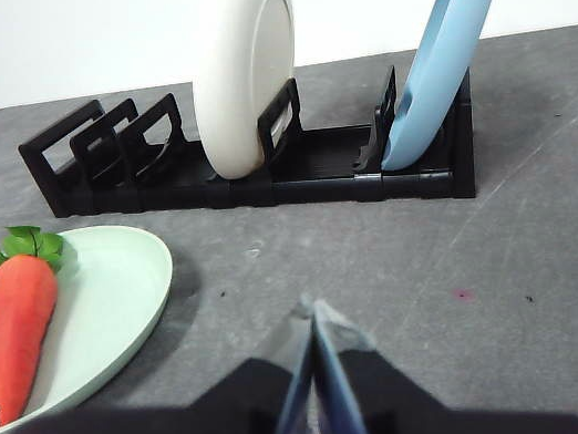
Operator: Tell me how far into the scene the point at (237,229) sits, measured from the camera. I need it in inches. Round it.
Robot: I'd say 16in.
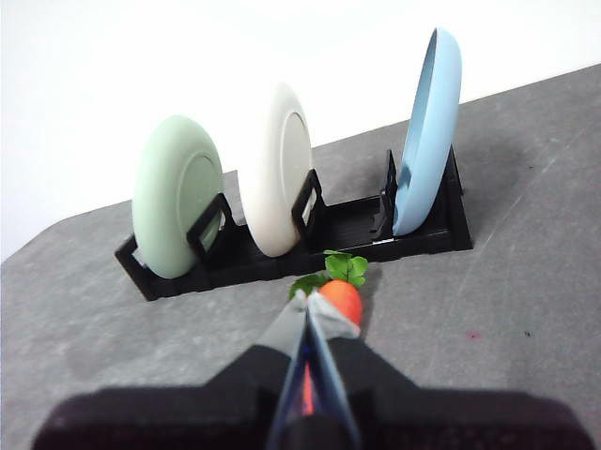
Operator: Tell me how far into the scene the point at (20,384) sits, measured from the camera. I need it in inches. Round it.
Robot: I'd say 19in.
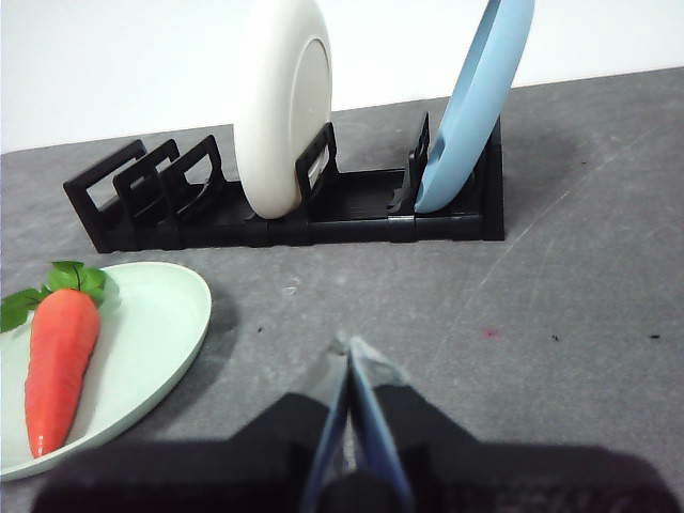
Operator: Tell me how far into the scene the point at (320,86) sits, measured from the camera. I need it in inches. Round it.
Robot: I'd say 17in.
